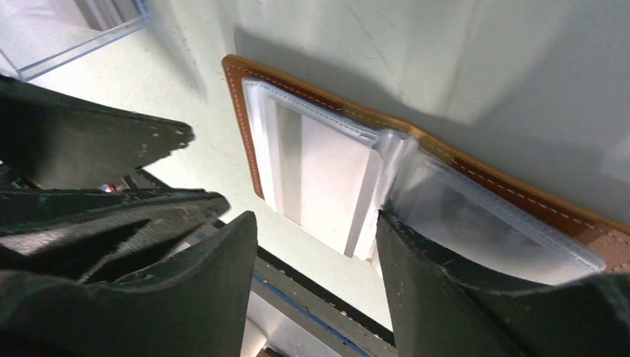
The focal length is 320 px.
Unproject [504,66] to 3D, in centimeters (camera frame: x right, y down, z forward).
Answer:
(4.9, -3.0, 8.3)

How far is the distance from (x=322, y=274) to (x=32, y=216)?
0.19 meters

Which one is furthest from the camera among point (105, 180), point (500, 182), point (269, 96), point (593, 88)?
point (105, 180)

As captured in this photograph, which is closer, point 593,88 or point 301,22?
point 593,88

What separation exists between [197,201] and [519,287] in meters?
0.12

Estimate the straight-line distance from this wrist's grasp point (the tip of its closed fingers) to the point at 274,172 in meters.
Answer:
0.04

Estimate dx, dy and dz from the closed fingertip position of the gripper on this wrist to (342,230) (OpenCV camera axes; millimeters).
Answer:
(14, 10, 20)

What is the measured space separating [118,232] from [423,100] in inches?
4.81

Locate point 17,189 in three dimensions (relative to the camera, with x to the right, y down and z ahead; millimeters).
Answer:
(-95, 3, 100)

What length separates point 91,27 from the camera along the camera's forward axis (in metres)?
0.16

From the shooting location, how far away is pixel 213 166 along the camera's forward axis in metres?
0.24

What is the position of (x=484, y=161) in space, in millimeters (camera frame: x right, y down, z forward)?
(55, -6, 105)

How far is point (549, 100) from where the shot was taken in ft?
0.27

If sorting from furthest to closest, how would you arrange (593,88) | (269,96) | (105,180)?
(105,180)
(269,96)
(593,88)

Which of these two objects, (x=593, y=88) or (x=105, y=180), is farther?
(x=105, y=180)

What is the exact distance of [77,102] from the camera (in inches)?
5.70

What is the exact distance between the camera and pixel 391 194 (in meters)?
0.13

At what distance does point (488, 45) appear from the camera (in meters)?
0.08

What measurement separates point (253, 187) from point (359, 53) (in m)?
0.13

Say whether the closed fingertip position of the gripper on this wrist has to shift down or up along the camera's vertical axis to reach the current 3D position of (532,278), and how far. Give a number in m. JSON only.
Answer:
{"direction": "down", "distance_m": 0.017}

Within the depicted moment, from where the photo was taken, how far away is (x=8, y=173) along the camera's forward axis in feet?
0.47

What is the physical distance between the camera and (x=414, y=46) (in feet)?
0.31

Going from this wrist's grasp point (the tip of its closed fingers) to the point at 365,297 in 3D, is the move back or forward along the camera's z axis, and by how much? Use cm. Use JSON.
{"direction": "forward", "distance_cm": 8.3}

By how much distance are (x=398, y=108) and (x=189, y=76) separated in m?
0.12

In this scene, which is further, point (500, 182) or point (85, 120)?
point (85, 120)

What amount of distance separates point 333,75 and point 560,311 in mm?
99

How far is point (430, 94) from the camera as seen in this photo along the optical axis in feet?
0.33
